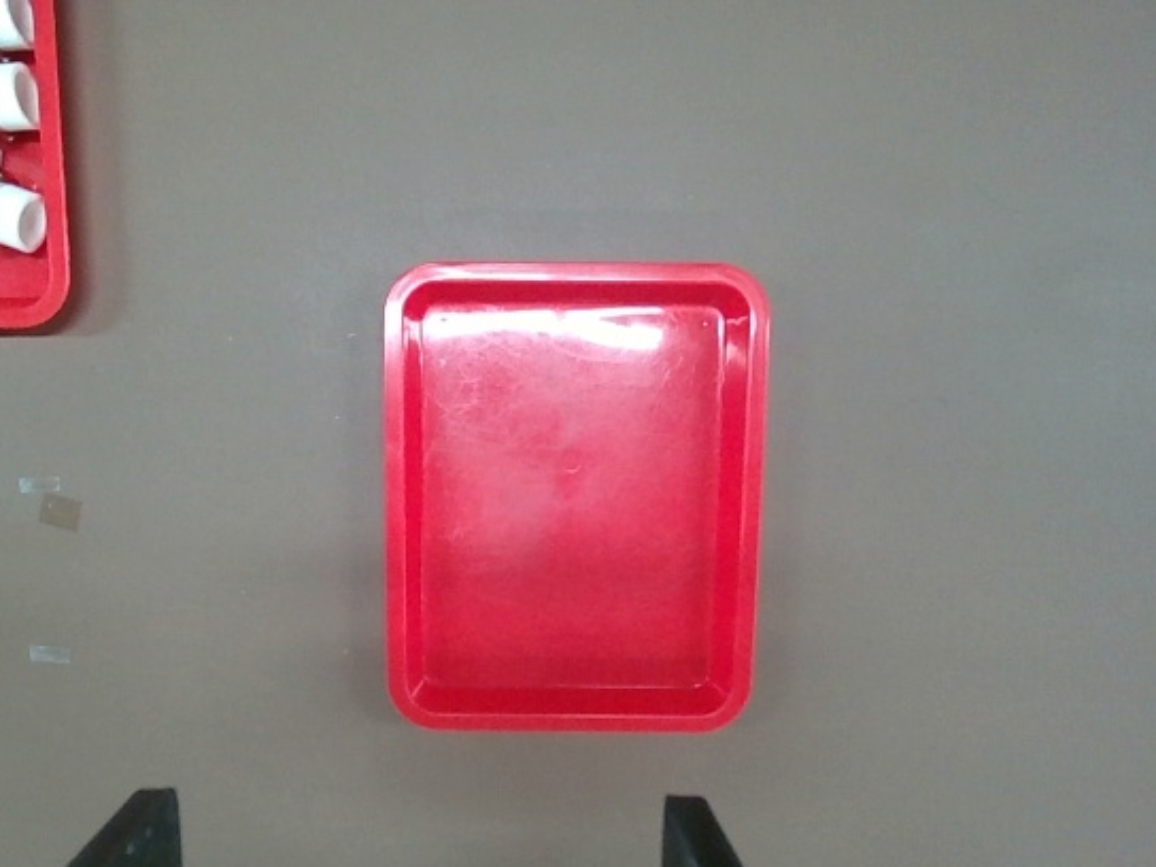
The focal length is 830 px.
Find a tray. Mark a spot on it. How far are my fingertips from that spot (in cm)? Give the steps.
Where the fingertips would meet: pixel (429, 812), depth ≈ 16.4 cm
Tray: pixel (574, 409), depth ≈ 59.9 cm
Ahead = object depth - fingertip depth = 59.9 - 16.4 = 43.5 cm
Right of the fingertips ≈ 7.7 cm
Down from the fingertips ≈ -13.5 cm
Straight-line distance = √(ahead² + right² + down²) = √(43.5² + 7.7² + (-13.5)²) = 46.2 cm
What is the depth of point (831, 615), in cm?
61.6
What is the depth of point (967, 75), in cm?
56.3
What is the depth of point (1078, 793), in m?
0.63
